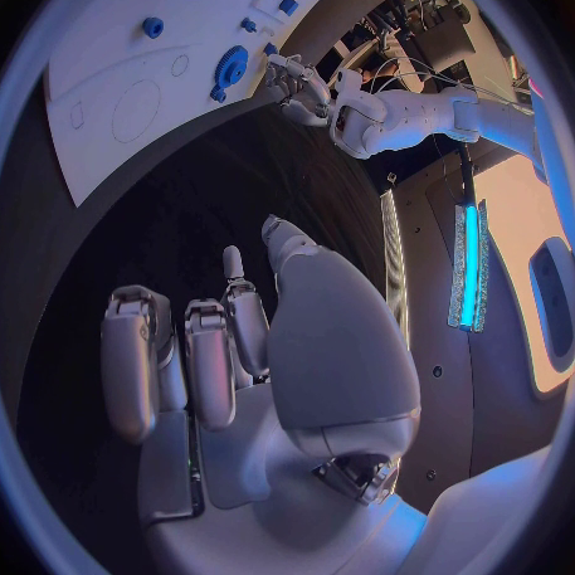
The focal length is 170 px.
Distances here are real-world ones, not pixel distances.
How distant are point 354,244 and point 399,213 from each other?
1.956 meters

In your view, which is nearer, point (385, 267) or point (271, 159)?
point (271, 159)

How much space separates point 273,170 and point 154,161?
0.776 metres

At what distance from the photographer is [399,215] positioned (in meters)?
2.528

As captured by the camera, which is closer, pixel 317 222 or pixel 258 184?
pixel 258 184

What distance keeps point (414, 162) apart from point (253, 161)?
11.608 ft

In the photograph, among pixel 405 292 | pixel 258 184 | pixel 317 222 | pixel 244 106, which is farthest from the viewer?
pixel 405 292

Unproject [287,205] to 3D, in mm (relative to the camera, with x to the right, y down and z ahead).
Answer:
(2, -363, 901)

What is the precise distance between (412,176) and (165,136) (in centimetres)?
403.5

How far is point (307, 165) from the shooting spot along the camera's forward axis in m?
1.165

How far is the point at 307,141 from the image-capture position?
127.4cm

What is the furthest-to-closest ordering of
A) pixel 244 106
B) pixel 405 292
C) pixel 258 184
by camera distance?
pixel 405 292 > pixel 258 184 > pixel 244 106

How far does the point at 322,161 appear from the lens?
1382mm

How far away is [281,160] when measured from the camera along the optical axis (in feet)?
3.101

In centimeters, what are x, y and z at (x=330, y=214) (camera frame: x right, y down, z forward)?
(32.9, -44.5, 123.4)

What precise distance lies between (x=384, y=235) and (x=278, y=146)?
2.164 meters

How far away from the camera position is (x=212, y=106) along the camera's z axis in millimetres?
221

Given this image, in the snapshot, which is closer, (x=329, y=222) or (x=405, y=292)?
(x=329, y=222)

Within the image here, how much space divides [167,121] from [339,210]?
55.09 inches

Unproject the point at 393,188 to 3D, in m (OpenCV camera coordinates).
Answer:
(2.262, -1.672, 2.993)

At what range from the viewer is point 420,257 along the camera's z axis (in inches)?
71.30

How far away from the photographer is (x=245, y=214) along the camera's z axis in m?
0.693

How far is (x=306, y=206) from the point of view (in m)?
1.028
